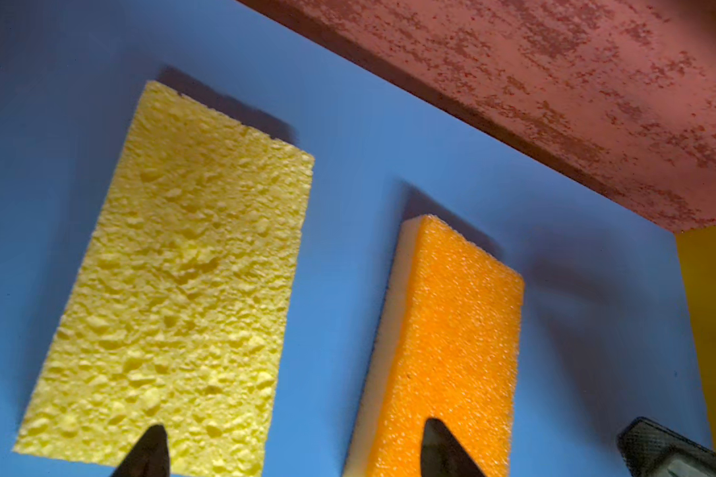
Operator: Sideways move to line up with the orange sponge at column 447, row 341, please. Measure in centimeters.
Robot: right: 6.7 centimetres
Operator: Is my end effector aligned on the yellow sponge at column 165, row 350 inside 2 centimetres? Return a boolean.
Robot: false
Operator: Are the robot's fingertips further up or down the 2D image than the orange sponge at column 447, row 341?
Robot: down
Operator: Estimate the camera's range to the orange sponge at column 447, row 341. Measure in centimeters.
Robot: ~19.9 centimetres
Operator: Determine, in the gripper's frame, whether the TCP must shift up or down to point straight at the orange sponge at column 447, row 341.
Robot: down
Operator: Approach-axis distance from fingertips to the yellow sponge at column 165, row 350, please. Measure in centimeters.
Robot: ~4.7 centimetres
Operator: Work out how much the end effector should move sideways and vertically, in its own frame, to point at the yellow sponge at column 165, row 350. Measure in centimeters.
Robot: left: 4.3 centimetres, down: 2.2 centimetres
